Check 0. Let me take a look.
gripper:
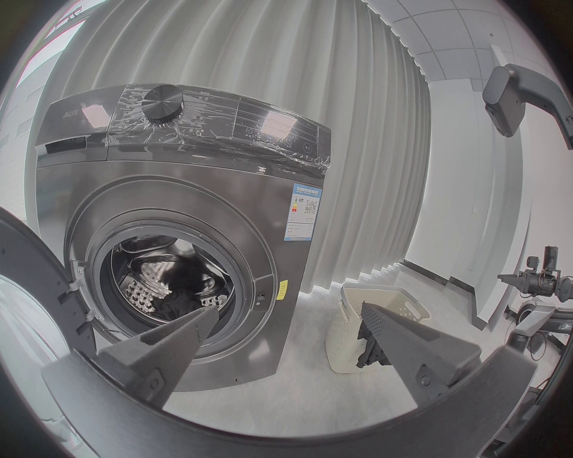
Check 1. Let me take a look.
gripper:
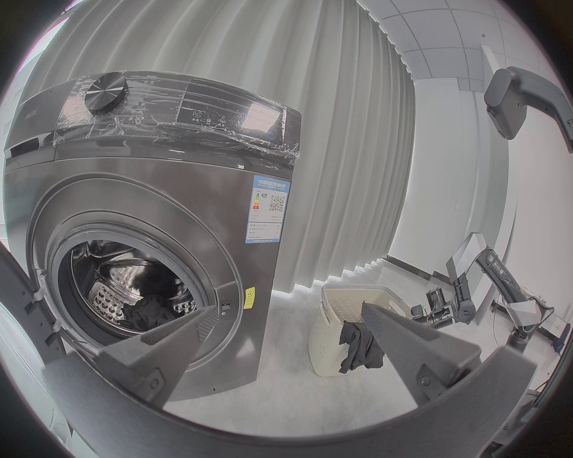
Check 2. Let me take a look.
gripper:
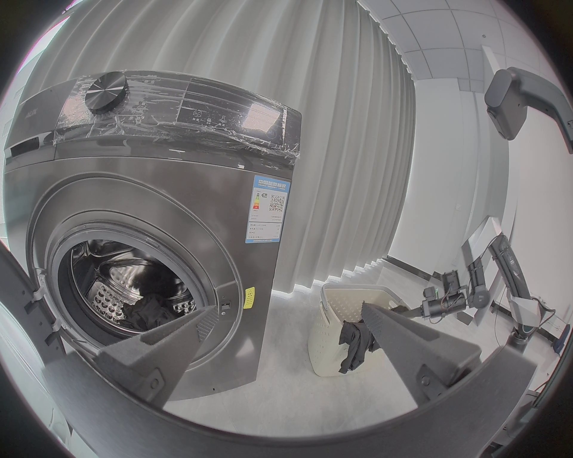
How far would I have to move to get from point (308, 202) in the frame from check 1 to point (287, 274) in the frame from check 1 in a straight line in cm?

I get 47.7 cm.

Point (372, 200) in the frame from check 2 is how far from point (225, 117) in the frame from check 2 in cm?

About 141.9 cm apart.

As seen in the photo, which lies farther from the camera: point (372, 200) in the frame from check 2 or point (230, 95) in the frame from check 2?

It's point (372, 200) in the frame from check 2.

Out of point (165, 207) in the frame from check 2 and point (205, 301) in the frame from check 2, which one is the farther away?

My answer is point (205, 301) in the frame from check 2.

